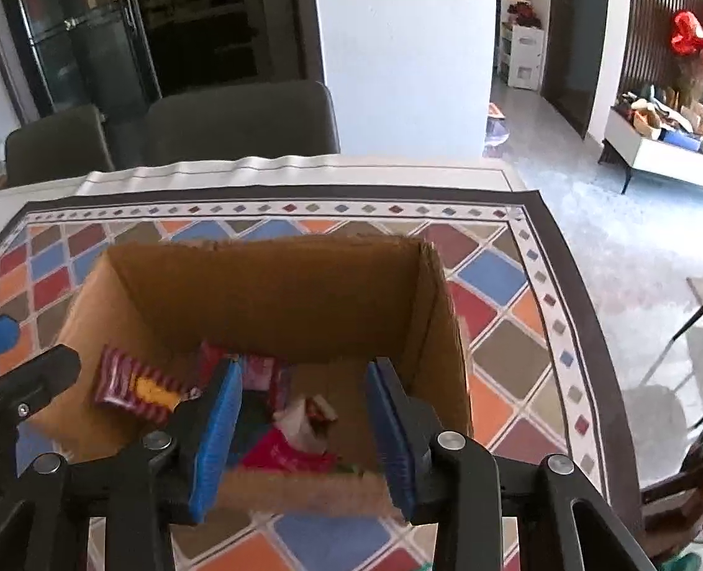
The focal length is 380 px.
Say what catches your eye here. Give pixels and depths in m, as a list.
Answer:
- open cardboard box (285, 297): 0.271 m

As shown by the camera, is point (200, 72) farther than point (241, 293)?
Yes

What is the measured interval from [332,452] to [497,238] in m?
0.32

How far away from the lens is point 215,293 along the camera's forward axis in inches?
10.55

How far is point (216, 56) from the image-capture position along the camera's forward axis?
2672mm

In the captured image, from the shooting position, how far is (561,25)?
7.462 ft

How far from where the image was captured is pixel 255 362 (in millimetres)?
315

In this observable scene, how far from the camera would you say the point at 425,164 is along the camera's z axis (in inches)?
22.97

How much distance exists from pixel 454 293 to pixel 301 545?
28.5 centimetres

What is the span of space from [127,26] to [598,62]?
2821 mm

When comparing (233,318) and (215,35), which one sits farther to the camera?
(215,35)

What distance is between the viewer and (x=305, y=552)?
0.23 meters

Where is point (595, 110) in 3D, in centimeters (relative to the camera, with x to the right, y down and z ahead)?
(168.6, -112.0, 199.9)

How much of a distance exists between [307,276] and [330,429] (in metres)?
0.13

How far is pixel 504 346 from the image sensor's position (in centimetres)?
35.2

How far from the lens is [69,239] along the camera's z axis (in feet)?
1.59

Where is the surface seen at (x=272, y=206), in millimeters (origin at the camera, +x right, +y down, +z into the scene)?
(-108, -108, 513)

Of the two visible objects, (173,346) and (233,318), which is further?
(173,346)
